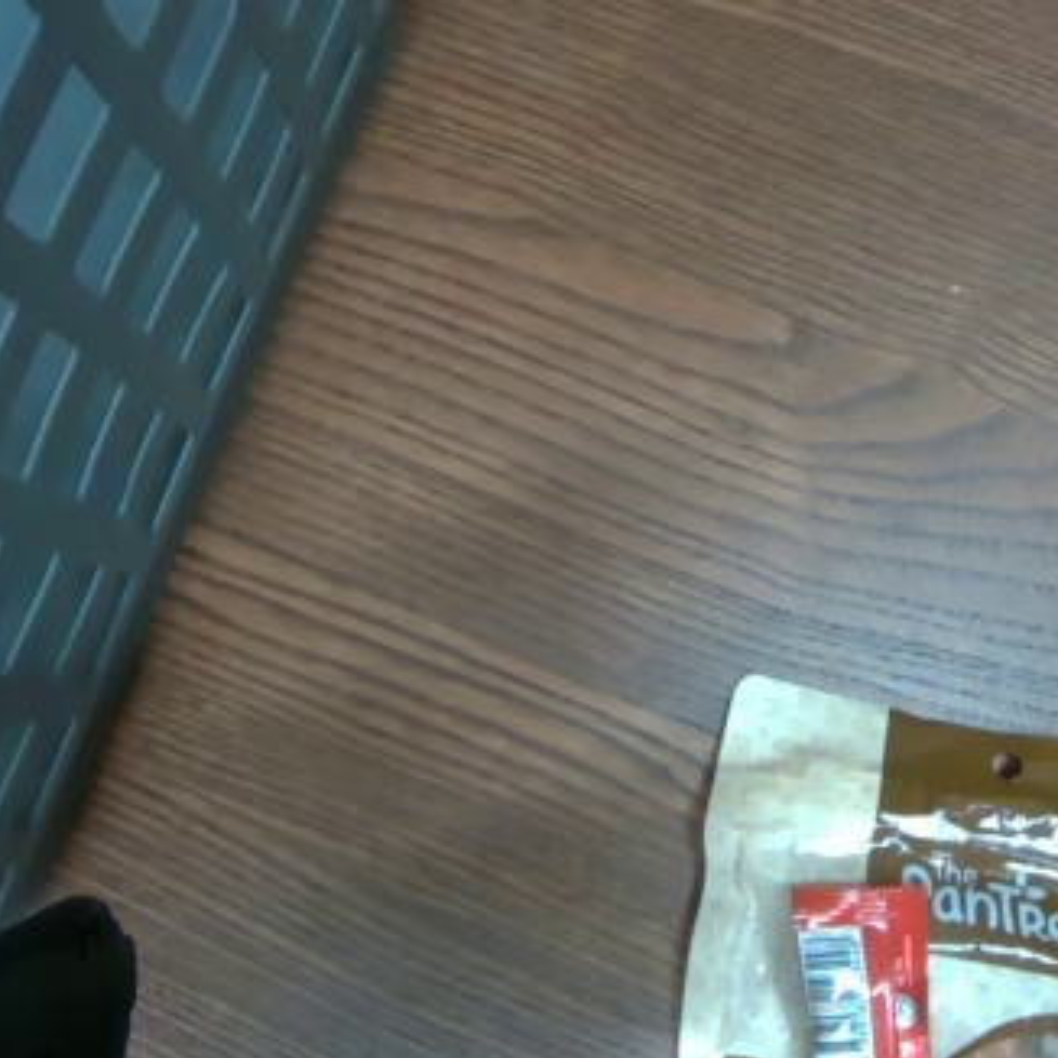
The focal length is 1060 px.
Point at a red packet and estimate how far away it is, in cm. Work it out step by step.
Position in the image: (858, 923)
Edge pixels: (812, 1028), (925, 1025)
Size in the image = sqrt((925 - 812)^2 + (1028 - 1025)^2) = 113 px
Actual size: about 2.9 cm
Depth = focal length * actual size / size in the image = 1060 * 2.9 / 113 = 27.2 cm
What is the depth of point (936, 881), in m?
0.280
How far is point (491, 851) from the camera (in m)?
0.293
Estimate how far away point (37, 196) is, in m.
0.167
